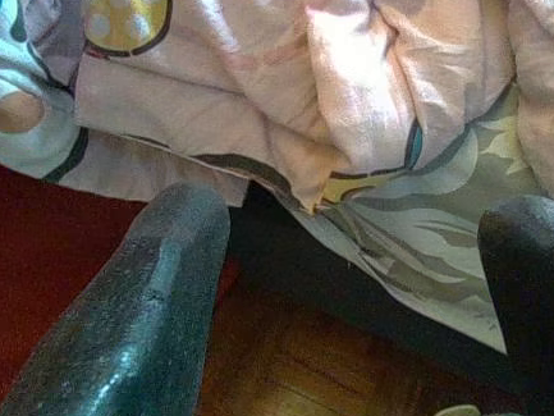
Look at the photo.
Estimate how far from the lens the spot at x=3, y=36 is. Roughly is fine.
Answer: 303 millimetres
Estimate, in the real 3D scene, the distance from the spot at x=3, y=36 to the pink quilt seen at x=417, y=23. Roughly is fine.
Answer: 232 millimetres
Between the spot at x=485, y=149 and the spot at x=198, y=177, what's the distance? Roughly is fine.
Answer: 193 millimetres
